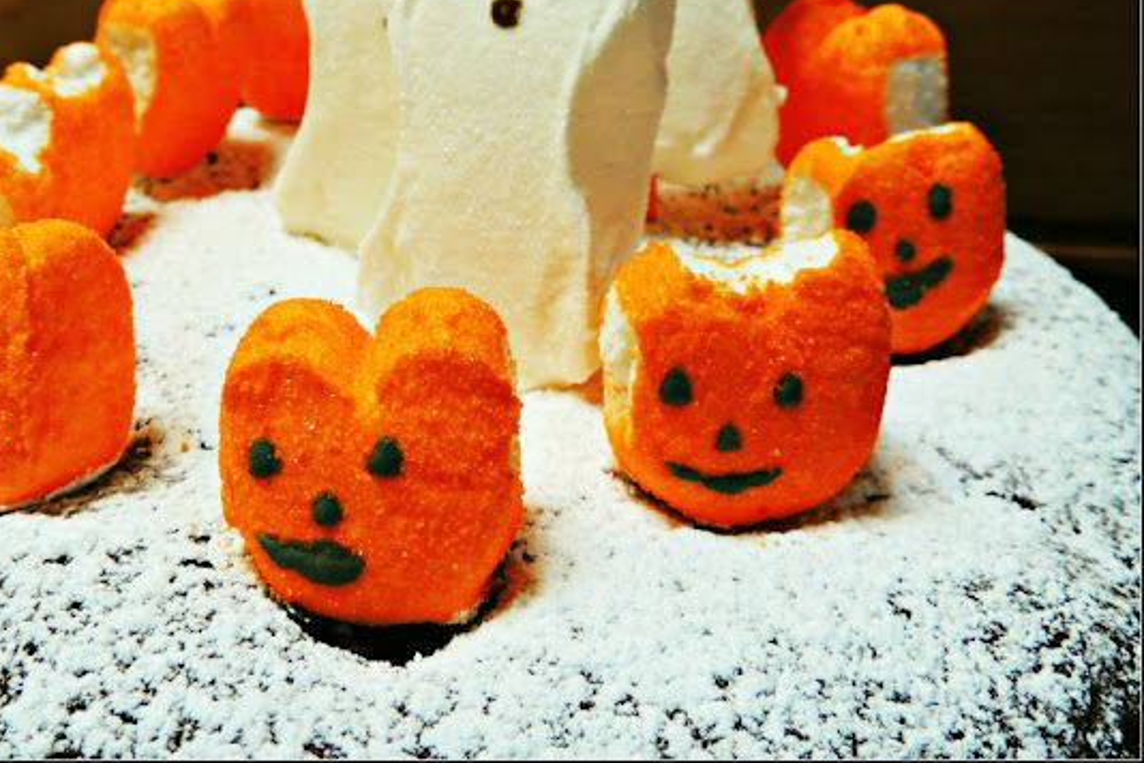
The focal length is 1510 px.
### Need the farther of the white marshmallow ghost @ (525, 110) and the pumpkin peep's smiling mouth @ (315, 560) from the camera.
The white marshmallow ghost.

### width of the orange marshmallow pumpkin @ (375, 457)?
3.5 centimetres.

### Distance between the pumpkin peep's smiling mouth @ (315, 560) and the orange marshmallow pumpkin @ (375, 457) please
1.4 centimetres.

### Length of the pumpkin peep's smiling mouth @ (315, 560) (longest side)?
1.3 centimetres.

